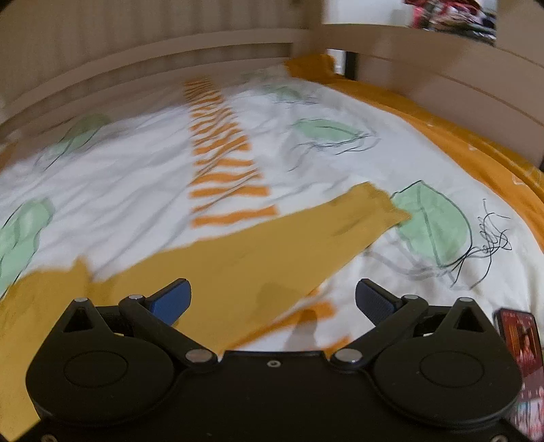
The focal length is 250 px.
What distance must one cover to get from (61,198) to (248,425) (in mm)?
466

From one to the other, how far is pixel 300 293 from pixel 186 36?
1.00m

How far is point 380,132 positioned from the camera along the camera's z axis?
0.41 metres

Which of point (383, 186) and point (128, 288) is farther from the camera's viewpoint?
point (383, 186)

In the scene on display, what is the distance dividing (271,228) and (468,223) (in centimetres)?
23.6

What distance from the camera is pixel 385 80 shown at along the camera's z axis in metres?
0.61

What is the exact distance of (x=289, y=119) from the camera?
1.541 feet

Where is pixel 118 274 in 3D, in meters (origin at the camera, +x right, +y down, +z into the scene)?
(-0.157, 0.052, 0.215)

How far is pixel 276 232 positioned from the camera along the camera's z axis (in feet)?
0.83

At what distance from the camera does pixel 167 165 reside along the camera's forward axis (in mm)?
377

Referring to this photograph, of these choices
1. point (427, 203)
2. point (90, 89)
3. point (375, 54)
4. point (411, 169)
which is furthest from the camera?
point (90, 89)

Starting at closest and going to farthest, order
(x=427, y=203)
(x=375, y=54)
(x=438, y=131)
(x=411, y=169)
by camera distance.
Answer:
(x=427, y=203) < (x=411, y=169) < (x=438, y=131) < (x=375, y=54)

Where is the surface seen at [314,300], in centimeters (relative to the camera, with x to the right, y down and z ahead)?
(3.1, 6.1, 19.1)

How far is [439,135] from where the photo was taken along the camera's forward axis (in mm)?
376

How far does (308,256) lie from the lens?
0.746ft

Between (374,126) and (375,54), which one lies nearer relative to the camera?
(374,126)

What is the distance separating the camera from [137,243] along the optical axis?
0.809ft

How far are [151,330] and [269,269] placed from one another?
15.8 centimetres

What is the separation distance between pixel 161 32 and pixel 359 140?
89.9 centimetres

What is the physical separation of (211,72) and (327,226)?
886 millimetres

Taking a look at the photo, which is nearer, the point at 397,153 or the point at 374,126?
the point at 397,153

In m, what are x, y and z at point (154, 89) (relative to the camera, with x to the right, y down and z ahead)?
(-0.436, -0.479, 0.747)

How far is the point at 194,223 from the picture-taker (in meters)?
0.26
